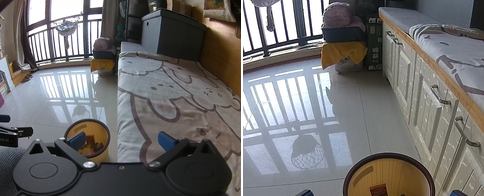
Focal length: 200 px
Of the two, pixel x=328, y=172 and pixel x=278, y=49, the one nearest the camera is pixel x=328, y=172.
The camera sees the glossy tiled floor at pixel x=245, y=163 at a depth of ninety-two centimetres.
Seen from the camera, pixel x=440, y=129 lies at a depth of fifty-nine centimetres.
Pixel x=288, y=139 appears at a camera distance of one hundred five centimetres.
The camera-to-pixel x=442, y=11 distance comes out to ninety centimetres.
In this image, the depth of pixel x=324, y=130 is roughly one hundred ten centimetres.
